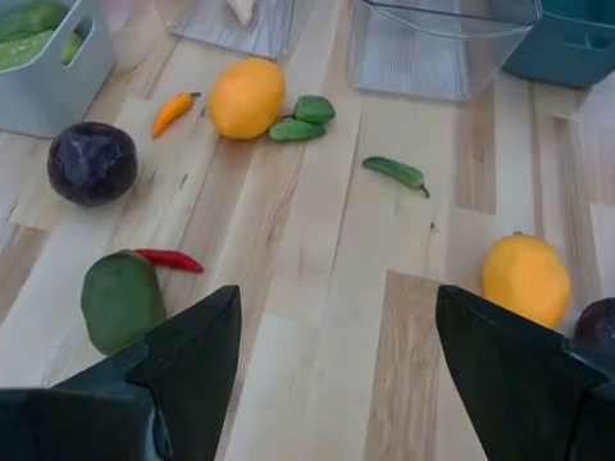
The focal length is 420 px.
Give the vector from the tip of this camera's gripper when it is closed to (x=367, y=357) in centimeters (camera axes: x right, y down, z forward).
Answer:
(3.4, 7.1, 18.8)

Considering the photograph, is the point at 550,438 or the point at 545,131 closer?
the point at 550,438

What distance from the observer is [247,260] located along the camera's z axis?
1.063 ft

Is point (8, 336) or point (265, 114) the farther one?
point (265, 114)

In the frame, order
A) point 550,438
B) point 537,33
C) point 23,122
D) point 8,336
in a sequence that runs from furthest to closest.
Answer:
point 537,33 → point 23,122 → point 8,336 → point 550,438

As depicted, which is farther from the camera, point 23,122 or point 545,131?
point 545,131

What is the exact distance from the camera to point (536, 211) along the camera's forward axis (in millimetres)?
371

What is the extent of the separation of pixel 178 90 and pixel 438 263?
0.29 metres

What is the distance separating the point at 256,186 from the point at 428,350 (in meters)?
0.19

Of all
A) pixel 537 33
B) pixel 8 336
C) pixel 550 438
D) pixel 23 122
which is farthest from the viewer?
pixel 537 33

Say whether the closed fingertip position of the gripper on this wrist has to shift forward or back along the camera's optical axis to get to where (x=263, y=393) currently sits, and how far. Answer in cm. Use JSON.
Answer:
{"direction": "forward", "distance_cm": 17.0}

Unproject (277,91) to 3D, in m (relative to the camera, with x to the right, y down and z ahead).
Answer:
(-0.026, -0.119, 0.356)

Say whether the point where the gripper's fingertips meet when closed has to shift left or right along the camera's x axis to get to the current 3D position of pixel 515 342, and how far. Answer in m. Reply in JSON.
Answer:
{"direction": "right", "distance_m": 0.029}

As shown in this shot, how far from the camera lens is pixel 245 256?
1.068 feet

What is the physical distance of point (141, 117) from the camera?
14.95 inches

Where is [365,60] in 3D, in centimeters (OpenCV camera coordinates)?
(6.2, -18.0, 44.1)

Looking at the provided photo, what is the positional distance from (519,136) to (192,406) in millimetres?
427

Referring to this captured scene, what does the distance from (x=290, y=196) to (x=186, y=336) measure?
0.28 meters

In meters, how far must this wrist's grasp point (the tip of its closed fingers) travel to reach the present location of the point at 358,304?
0.21

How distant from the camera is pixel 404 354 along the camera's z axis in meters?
0.30

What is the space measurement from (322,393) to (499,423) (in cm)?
21.9

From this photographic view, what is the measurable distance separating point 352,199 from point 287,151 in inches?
2.92

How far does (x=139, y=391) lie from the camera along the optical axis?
0.06m

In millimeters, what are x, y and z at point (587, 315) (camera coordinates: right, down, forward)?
(201, 61, 298)

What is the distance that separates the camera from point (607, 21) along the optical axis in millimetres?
462

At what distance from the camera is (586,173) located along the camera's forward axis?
0.40 metres

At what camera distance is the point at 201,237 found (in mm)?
330
